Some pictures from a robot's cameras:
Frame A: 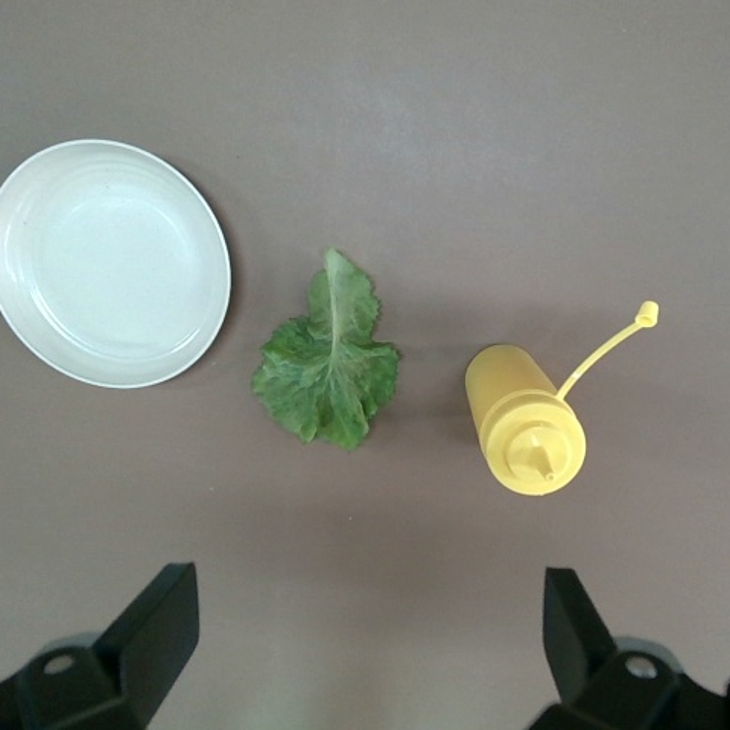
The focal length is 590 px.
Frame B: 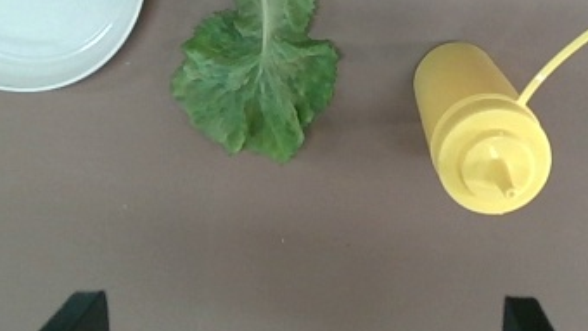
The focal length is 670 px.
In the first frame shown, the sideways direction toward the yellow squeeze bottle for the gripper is right.
